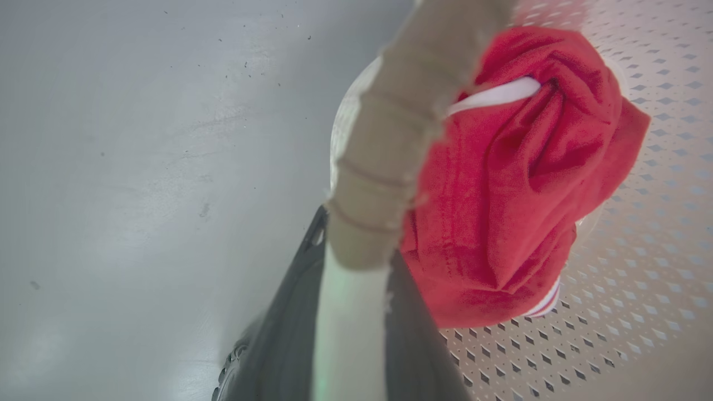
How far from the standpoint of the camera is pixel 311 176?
30.8 cm

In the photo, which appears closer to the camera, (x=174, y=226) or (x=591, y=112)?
(x=591, y=112)

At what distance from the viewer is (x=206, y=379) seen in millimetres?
430

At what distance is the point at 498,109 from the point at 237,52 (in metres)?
0.230

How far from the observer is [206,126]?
26.9 centimetres

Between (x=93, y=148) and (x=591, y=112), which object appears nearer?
(x=591, y=112)

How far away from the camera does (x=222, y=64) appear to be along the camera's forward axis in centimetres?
25.0

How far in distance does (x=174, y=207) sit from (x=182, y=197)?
1.6 centimetres

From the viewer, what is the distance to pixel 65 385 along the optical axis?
39.5cm

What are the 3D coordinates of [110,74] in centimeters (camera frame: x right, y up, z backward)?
(-22.1, 10.6, -23.4)

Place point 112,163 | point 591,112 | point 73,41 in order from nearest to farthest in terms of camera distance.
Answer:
point 591,112, point 73,41, point 112,163

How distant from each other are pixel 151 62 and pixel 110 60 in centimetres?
3.4

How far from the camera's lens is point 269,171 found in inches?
11.77

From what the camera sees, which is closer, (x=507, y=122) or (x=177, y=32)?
(x=507, y=122)

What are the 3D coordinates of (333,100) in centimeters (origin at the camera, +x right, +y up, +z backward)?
(-2.2, 9.2, -27.5)

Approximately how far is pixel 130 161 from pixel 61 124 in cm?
6.6

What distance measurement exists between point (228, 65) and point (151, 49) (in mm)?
64

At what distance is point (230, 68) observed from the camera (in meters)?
0.253

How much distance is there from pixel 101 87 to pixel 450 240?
0.321 meters

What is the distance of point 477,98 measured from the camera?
0.132 meters

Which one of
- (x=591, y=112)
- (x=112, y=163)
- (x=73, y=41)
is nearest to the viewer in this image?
(x=591, y=112)

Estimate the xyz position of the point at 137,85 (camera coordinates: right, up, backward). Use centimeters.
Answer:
(-20.0, 9.8, -24.2)

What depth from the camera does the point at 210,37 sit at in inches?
9.38
